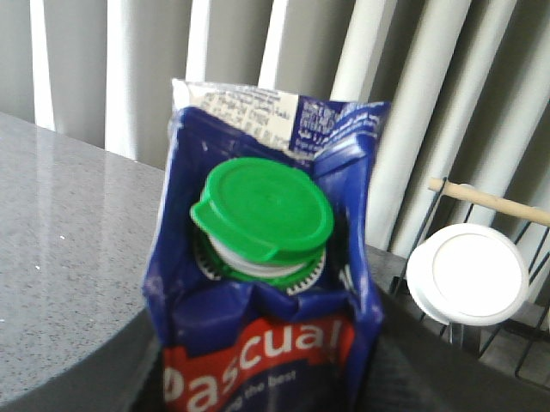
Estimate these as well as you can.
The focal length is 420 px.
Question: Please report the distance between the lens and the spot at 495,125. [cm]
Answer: 52.1 centimeters

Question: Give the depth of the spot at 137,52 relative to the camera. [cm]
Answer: 65.9 centimeters

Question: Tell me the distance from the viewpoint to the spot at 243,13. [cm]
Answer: 59.8 centimeters

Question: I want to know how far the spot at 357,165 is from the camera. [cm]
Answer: 10.6 centimeters

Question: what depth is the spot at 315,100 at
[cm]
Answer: 12.8 centimeters

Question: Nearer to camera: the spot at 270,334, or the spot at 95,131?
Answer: the spot at 270,334

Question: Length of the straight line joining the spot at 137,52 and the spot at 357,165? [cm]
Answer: 63.5 centimeters

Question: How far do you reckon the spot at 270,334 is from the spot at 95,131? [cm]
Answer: 76.8 centimeters

